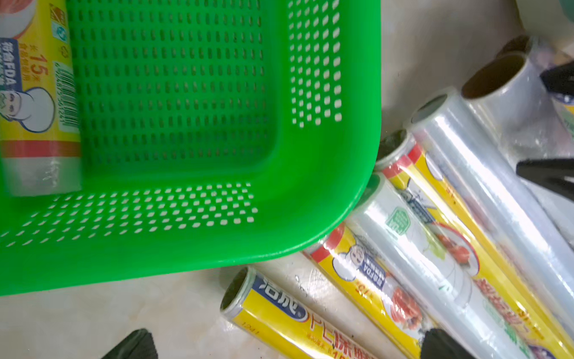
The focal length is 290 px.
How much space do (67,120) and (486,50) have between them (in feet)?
1.130

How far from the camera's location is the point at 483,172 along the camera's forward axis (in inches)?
9.09

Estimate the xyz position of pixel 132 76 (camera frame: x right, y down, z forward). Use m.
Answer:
(-0.111, -0.069, 0.206)

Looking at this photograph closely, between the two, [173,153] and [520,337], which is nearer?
[173,153]

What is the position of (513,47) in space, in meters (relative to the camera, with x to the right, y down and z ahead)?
(0.201, -0.109, 0.257)

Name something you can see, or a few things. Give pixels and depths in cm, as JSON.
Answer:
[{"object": "green basket", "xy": [183, 73], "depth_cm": 21.6}]

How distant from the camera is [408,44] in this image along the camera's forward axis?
0.253 metres

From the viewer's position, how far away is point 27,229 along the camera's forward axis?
150mm

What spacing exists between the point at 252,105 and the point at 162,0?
3.67 inches

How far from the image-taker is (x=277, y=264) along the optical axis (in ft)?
0.819

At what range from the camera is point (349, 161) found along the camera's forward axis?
0.511ft

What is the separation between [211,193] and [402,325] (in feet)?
0.613

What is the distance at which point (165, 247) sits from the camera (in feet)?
0.452

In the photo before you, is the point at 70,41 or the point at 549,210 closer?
the point at 70,41

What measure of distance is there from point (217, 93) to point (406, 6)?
178 millimetres

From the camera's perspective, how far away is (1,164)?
176 mm

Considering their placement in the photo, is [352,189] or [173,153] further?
[173,153]

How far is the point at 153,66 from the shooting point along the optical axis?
209 mm
